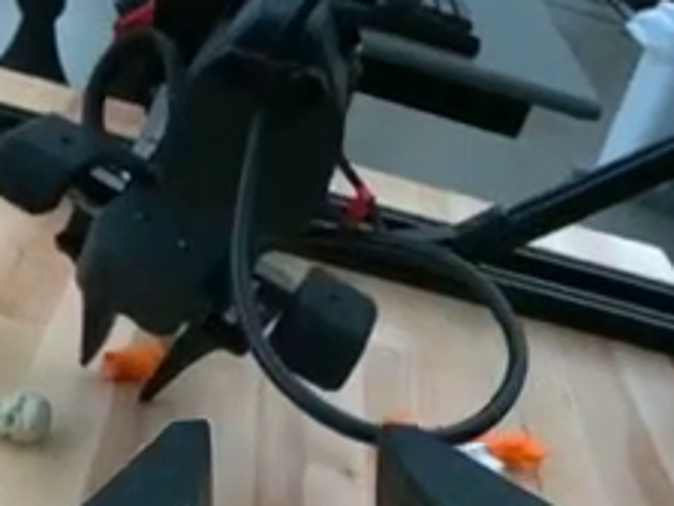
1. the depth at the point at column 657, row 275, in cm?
78.6 cm.
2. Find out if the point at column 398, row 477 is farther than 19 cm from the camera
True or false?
False.
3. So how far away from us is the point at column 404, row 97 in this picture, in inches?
38.2 in.
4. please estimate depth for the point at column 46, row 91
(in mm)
747 mm.
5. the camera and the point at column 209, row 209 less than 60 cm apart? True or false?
True.
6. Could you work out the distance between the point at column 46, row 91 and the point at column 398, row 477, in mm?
707 mm.
